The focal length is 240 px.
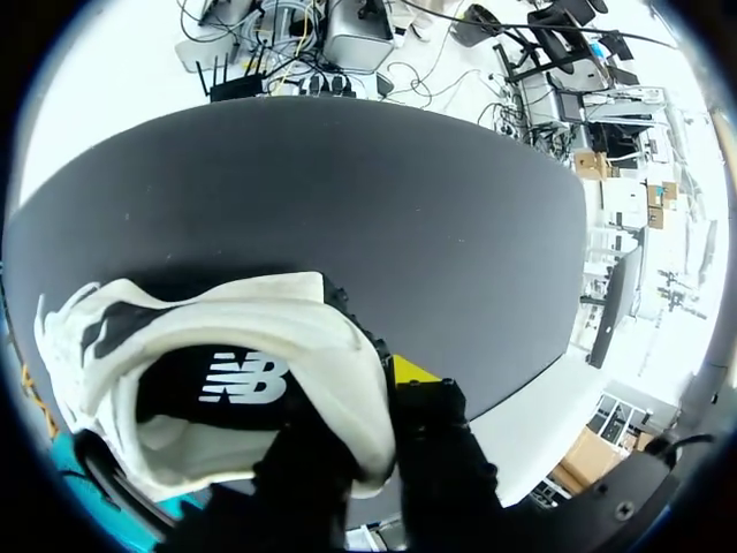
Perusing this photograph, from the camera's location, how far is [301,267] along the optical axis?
179 mm

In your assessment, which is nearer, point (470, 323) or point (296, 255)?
point (296, 255)

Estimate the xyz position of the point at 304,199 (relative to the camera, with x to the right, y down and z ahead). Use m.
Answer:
(-0.052, -0.053, 0.171)

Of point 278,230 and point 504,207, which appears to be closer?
point 278,230

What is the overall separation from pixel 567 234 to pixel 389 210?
349mm

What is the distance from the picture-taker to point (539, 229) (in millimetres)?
283

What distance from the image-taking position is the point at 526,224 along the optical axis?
269 millimetres

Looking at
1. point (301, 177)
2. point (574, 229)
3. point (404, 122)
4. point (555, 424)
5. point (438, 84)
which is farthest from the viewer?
point (438, 84)

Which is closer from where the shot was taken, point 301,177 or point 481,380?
point 301,177

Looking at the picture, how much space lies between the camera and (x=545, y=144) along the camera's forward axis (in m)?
1.204

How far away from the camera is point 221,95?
55.8 cm

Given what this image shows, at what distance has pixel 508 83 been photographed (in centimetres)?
111.9

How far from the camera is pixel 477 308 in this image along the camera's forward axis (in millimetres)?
255

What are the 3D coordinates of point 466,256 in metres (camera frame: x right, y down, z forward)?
(0.095, -0.015, 0.236)

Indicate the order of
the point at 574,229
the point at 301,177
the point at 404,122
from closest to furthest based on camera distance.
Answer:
the point at 301,177 → the point at 404,122 → the point at 574,229

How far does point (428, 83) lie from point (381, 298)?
4.165ft

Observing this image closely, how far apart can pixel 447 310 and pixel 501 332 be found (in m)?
0.112

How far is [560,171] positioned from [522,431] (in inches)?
16.53

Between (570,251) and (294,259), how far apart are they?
0.451 meters

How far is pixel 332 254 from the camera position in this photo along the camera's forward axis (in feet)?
0.611

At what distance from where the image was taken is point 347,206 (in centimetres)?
18.4

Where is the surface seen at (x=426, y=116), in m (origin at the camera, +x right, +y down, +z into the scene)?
(0.050, -0.147, 0.194)

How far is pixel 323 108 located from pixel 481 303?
0.833ft
